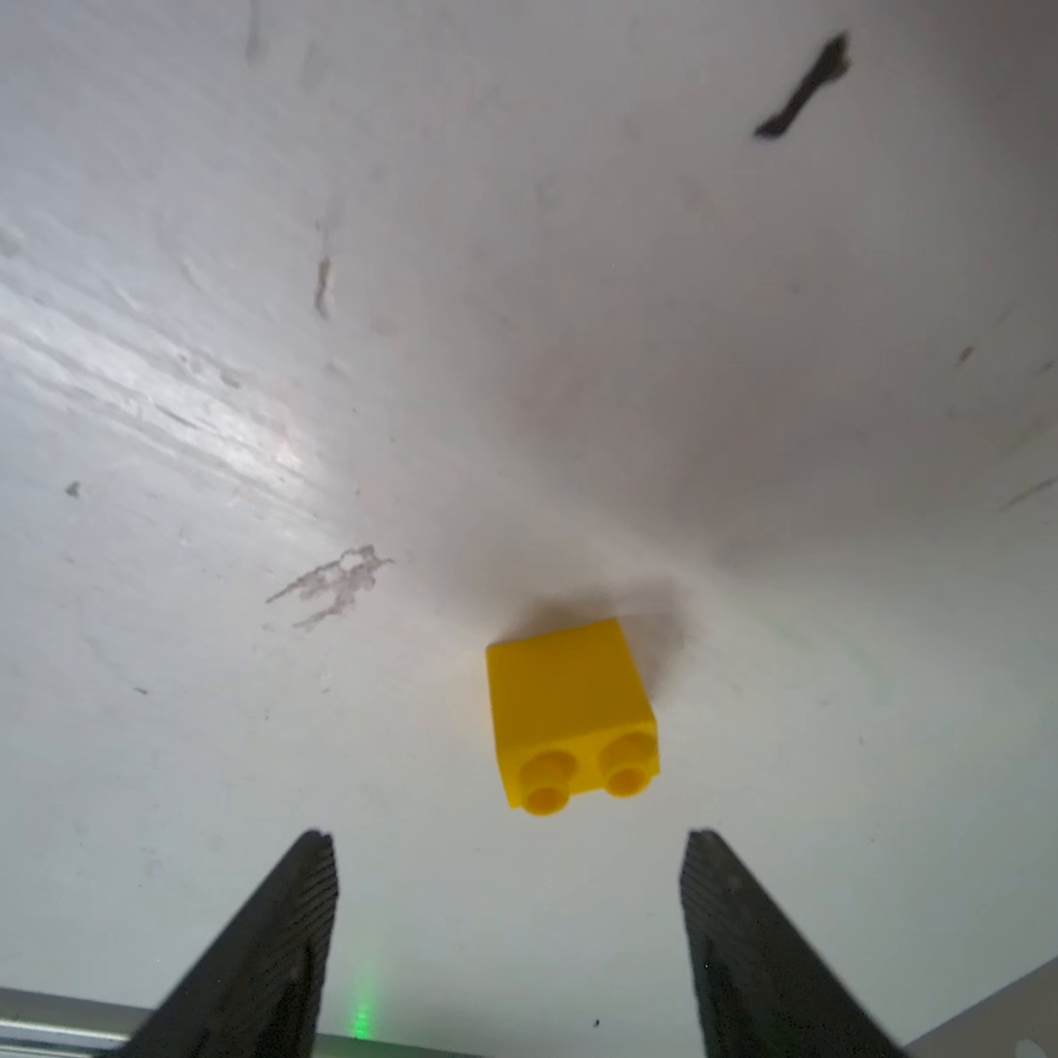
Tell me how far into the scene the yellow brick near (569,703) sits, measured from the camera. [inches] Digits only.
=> 4.8
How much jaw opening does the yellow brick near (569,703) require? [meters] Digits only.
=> 0.031
